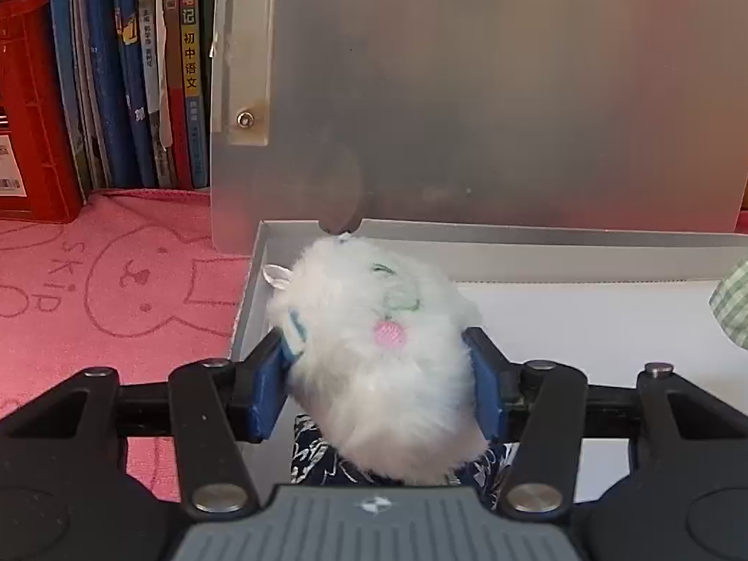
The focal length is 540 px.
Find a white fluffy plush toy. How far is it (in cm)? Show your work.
Pixel: (373, 325)
Opposite edges: (291, 366), (468, 354)
Span in the image = √((468 - 291)² + (366 - 354)²) = 177 px
True span ≈ 4.4 cm
Depth = focal length · true span / span in the image = 540 · 4.4 / 177 = 13.4 cm
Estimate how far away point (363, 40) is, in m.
0.258
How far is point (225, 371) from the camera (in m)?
0.104
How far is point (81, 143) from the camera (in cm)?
27.8
